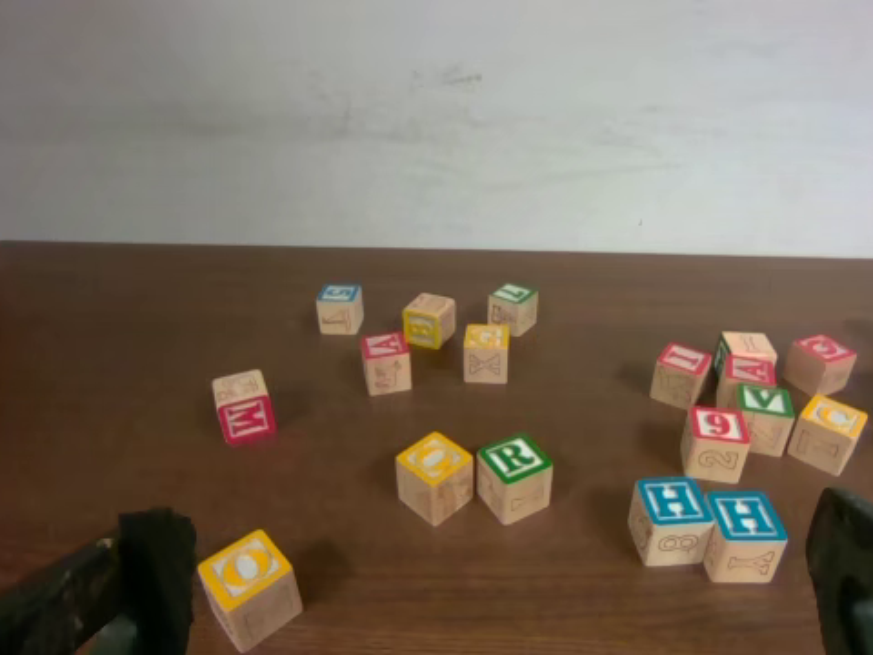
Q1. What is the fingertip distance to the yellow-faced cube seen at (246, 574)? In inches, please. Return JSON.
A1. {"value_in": 7.8}

